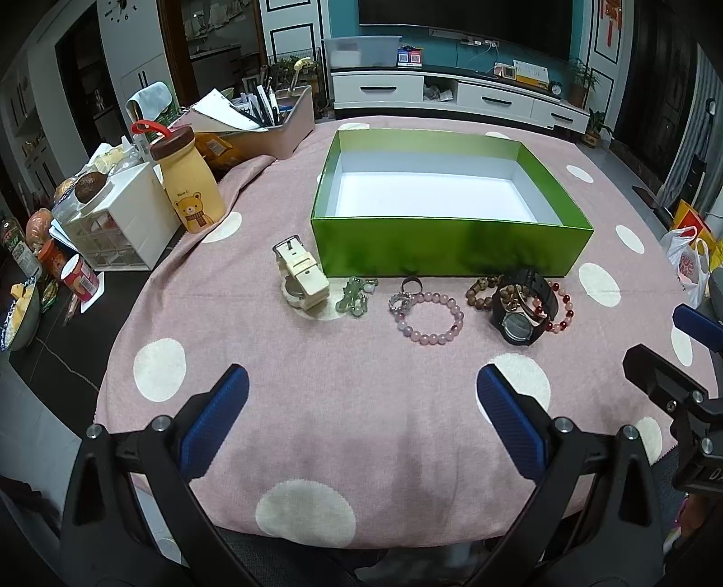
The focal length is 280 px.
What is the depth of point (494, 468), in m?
0.16
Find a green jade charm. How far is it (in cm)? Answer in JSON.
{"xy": [354, 296], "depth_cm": 25.2}
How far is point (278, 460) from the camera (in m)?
0.17
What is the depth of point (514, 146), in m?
0.33
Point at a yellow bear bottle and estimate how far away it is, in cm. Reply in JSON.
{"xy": [190, 181], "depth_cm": 28.6}
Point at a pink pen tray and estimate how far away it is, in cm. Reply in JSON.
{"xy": [271, 122], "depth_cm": 42.5}
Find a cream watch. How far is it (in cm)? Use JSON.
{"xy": [300, 276], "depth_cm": 21.1}
